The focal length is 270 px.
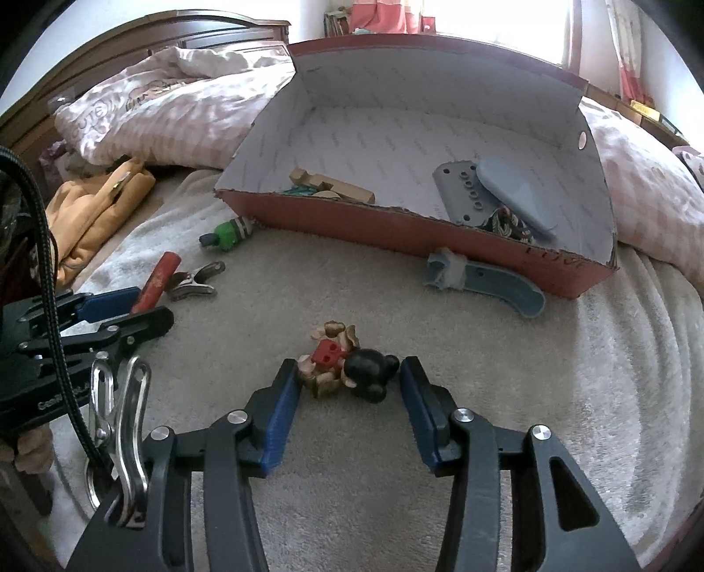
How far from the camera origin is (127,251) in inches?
8.45

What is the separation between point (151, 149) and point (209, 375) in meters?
0.421

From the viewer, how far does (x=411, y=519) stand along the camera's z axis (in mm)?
80

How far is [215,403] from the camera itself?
0.116 m

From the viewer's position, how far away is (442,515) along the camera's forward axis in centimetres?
7.9

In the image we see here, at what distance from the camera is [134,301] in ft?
0.510

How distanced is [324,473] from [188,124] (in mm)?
424

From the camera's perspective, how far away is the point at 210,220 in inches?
8.99

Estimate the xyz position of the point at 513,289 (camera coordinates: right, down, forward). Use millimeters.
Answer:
(94, -4, 138)

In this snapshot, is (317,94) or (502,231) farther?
(317,94)

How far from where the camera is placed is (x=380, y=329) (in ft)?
0.460

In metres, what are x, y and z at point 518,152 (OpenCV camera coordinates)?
(0.151, -0.130, 0.186)

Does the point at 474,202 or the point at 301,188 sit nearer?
the point at 474,202

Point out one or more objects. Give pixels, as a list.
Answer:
- dark wooden headboard (175, 34)
- bright window (497, 22)

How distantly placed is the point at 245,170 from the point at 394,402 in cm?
20.5

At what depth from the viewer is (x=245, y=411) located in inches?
3.09

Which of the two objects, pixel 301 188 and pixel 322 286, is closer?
pixel 322 286

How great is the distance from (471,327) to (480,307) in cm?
1.6
